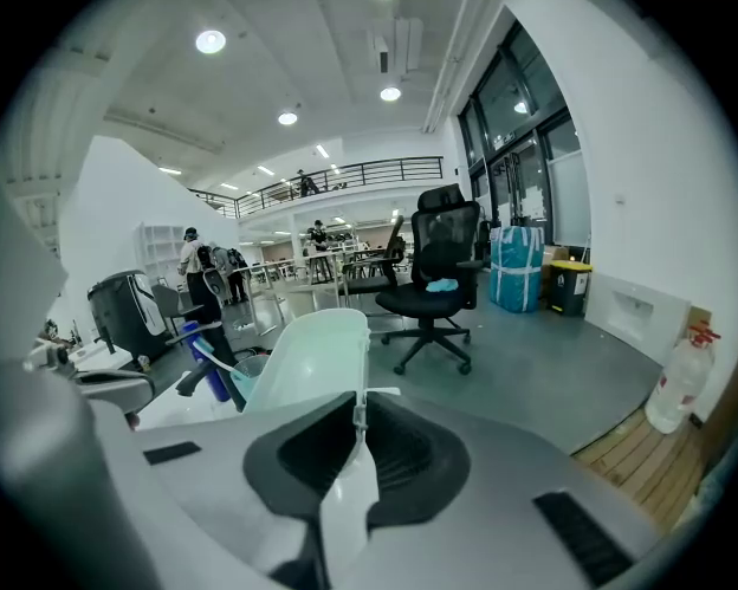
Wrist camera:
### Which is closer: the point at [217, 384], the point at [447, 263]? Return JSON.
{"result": "point at [217, 384]"}

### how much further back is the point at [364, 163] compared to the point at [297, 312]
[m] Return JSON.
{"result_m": 2.82}

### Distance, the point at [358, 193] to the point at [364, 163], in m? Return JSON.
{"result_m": 1.07}

